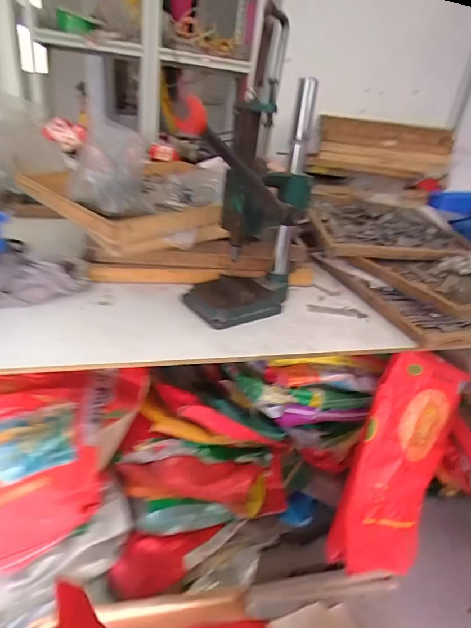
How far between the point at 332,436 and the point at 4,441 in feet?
2.508

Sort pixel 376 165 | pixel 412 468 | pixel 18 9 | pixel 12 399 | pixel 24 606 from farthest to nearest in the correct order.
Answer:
1. pixel 18 9
2. pixel 376 165
3. pixel 412 468
4. pixel 24 606
5. pixel 12 399

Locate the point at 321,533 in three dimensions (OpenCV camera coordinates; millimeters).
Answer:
(225, 578, 1036)

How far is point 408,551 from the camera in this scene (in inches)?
37.98

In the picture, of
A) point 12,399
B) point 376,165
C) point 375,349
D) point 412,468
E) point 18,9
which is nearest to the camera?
point 375,349

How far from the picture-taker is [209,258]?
71.6 centimetres

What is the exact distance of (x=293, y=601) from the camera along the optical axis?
94.2 centimetres

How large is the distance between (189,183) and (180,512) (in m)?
0.713

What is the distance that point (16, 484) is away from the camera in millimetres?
633

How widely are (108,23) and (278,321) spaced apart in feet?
5.425

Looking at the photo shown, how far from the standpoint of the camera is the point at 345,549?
89.0 centimetres

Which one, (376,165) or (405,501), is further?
(376,165)

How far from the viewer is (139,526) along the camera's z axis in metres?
0.907

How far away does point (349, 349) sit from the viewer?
23.37 inches

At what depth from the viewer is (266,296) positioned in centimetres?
65.4

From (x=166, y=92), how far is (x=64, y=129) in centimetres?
96.8

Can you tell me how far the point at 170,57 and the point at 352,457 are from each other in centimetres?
154.7

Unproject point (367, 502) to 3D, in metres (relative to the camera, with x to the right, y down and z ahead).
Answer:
(0.297, 0.424, 0.888)

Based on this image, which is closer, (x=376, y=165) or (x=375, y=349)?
(x=375, y=349)

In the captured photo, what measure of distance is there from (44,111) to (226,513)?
1.434 m

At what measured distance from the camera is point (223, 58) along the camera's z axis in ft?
4.970

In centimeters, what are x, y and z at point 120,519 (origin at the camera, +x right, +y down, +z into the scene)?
(-26.4, 46.9, 89.0)

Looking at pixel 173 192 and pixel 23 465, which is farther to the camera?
pixel 173 192
